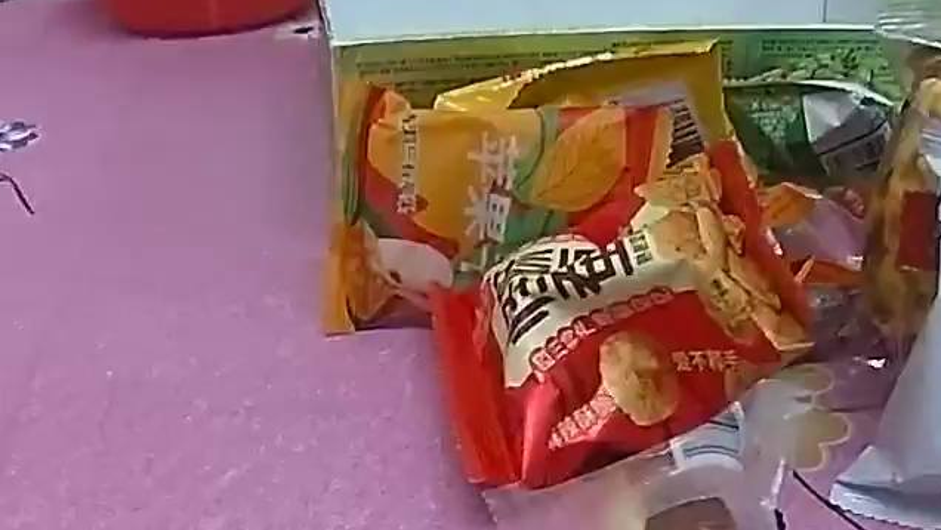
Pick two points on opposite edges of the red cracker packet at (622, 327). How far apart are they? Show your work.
Real size ≈ 8.6 cm
Opposite edges: (453, 412), (779, 249)
Apparent size = √((779 − 453)² + (412 − 249)²) = 364 px
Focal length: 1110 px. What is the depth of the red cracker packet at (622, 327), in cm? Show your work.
Depth = focal length × real size ÷ apparent size = 1110 × 8.6 ÷ 364 = 26.2 cm
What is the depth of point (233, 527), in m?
0.246
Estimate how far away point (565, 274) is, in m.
0.248
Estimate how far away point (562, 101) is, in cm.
30.3
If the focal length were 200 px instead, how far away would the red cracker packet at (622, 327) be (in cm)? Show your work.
Depth = focal length × real size ÷ apparent size = 200 × 8.6 ÷ 364 = 4.7 cm
